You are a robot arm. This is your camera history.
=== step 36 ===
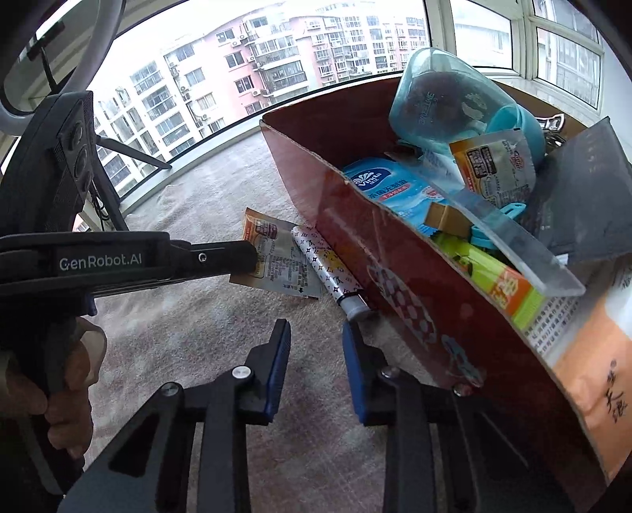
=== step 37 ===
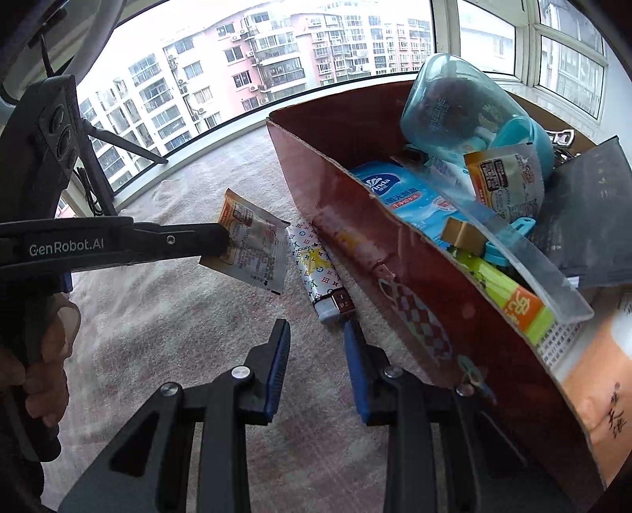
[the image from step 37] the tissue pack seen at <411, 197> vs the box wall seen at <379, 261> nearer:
box wall
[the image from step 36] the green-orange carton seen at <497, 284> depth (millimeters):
77
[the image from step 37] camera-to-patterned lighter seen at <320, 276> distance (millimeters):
149
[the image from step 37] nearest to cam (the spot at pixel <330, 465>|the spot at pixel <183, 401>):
spot at pixel <183, 401>
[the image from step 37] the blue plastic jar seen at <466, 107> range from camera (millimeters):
107
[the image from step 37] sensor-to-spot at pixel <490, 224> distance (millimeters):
97
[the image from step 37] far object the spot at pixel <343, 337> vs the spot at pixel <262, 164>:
spot at pixel <262, 164>
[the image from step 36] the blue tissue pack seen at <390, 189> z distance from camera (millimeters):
143
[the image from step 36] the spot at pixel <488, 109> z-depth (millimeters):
108
